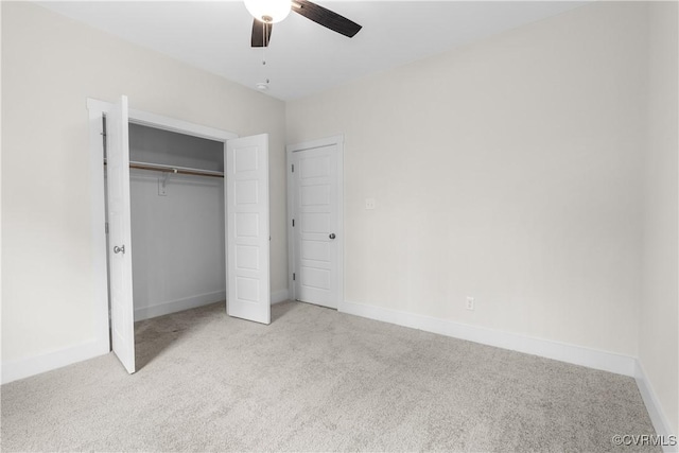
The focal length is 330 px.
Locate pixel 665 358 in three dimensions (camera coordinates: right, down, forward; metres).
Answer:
(1.70, 0.69, 1.70)

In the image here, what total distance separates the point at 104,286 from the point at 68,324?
355mm

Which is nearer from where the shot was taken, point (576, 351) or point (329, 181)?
point (576, 351)

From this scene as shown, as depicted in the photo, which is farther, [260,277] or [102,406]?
[260,277]

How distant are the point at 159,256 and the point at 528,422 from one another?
3.89 m

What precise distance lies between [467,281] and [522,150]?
4.11 ft

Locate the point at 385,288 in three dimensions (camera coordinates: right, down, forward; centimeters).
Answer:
(51, 68, 363)

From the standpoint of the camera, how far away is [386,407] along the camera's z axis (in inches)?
78.2

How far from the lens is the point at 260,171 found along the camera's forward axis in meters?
3.46

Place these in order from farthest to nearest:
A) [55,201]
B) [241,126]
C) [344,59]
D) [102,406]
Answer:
[241,126] > [344,59] > [55,201] > [102,406]

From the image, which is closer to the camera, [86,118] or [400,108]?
[86,118]

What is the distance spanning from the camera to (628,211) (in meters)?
2.34

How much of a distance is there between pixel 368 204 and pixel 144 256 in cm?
265

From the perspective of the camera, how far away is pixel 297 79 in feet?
12.2

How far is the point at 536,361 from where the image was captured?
262 cm

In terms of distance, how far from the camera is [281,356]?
8.84ft

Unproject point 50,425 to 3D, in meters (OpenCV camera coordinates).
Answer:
(-1.61, 1.11, 1.83)

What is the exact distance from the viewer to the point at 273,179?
4.36m

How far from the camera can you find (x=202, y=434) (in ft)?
5.73

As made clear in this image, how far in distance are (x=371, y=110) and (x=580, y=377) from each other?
10.0 ft

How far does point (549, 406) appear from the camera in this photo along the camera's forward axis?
200 cm

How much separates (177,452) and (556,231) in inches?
115

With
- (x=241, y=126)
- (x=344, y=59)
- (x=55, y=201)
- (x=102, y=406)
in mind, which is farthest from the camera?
(x=241, y=126)
